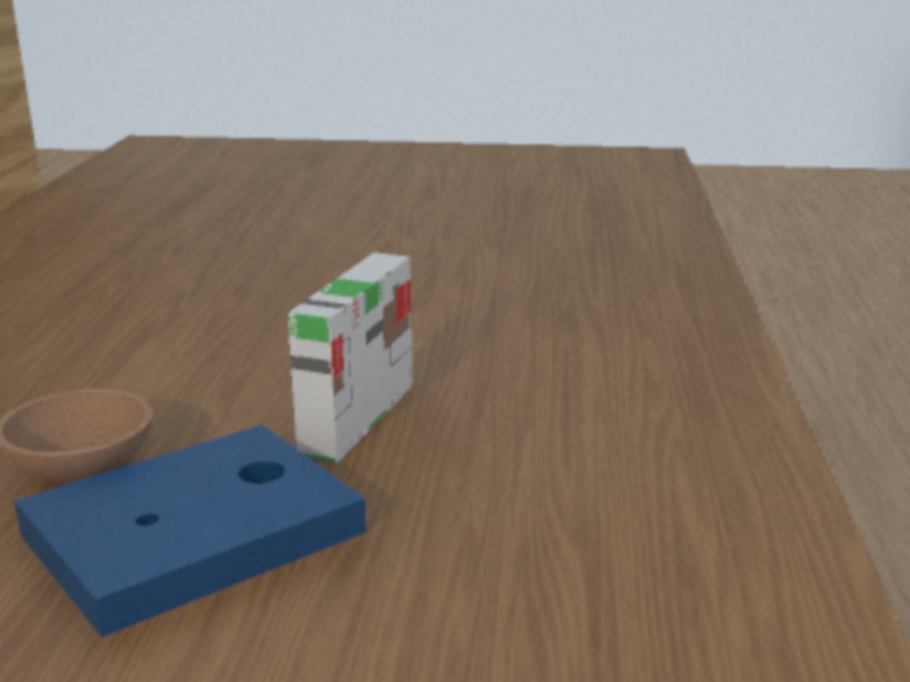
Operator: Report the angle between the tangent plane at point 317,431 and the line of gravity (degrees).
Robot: 0°
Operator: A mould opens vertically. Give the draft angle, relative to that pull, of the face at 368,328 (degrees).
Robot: 0°
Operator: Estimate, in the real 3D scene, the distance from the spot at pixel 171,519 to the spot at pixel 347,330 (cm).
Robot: 15 cm
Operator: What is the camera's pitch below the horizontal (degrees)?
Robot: 22°
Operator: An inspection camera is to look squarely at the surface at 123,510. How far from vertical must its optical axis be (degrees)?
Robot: 1°
